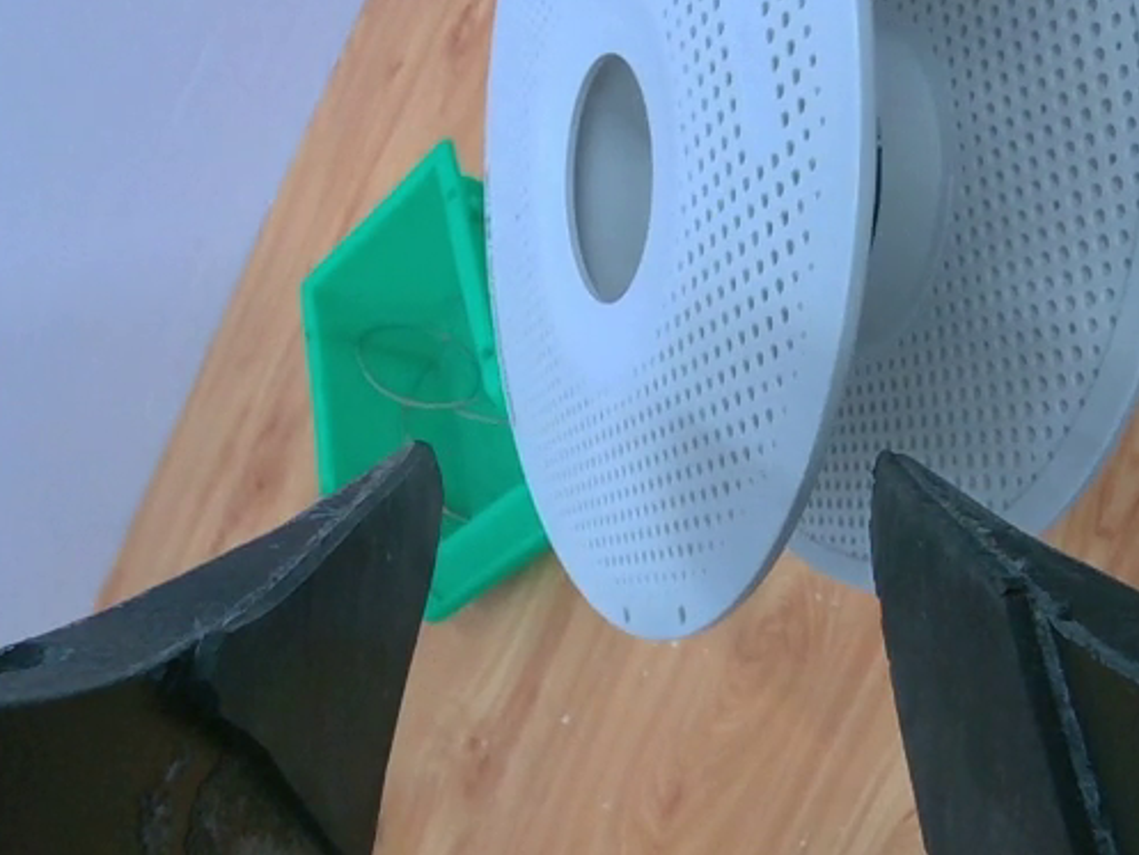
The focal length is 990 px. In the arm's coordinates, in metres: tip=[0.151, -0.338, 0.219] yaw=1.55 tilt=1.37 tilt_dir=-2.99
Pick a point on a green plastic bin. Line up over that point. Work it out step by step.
Green plastic bin: pixel (404, 379)
Where the gripper would land: (739, 503)
Error right in the image ≈ -0.308 m
Error up in the image ≈ 0.149 m
Image right, in the arm's axes = (cos(yaw), sin(yaw)) = (cos(1.55), sin(1.55)) = (0.021, 1.000)
Image up, in the arm's axes = (-sin(yaw), cos(yaw)) = (-1.000, 0.021)
Move = error right × image right + error up × image up = -0.308 × (0.021, 1.000) + 0.149 × (-1.000, 0.021) = (-0.155, -0.305) m
Target = tip + move = (0.151, -0.338) + (-0.155, -0.305) = (-0.004, -0.643) m
Distance to move = √((-0.155)² + (-0.305)²) = 0.342 m
Lined up to begin with (within 0.02 m)? 0.342 ≥ 0.02, so no
